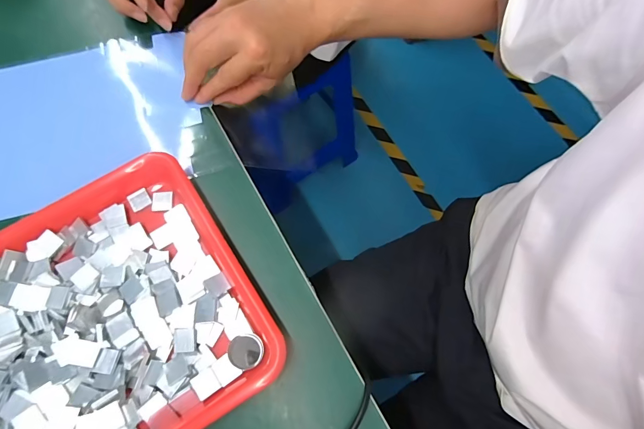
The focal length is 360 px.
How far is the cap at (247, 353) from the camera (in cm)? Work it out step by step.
Edges: (245, 334), (245, 371)
True span ≈ 3.2 cm
Span in the image = 371 - 334 = 37 px
Distance = focal length × true span / span in the image = 360 × 3.2 / 37 = 31.1 cm
